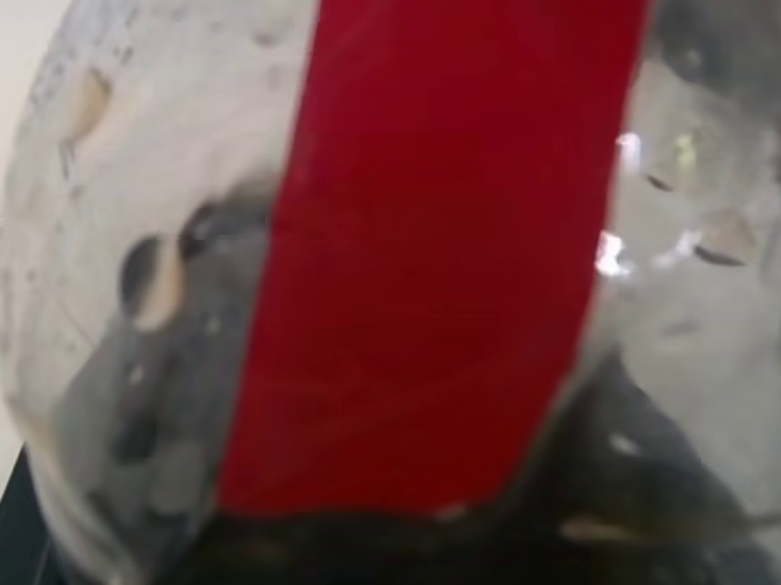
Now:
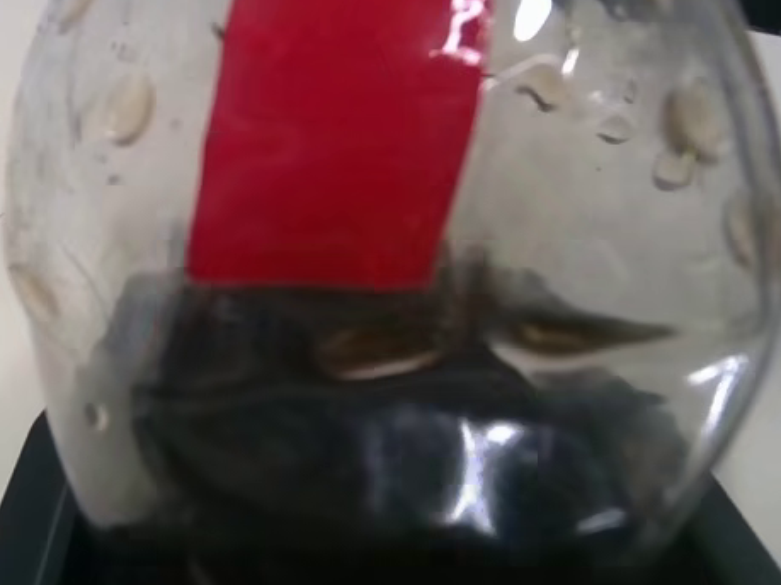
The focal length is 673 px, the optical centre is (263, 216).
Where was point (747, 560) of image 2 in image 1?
on the gripper
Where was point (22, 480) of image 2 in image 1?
on the gripper
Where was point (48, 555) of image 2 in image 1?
on the gripper
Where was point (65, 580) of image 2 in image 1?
on the gripper
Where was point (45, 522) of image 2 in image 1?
on the gripper
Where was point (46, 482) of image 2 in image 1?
on the gripper
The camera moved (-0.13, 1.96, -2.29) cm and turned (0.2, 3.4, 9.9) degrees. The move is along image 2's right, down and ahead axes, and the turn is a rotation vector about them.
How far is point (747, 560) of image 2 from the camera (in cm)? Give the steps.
In image 1: it moves with the camera, so can't triangulate
Estimated depth ~ 6.4 cm
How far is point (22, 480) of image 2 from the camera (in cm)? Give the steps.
In image 1: it moves with the camera, so can't triangulate
Estimated depth ~ 6.9 cm
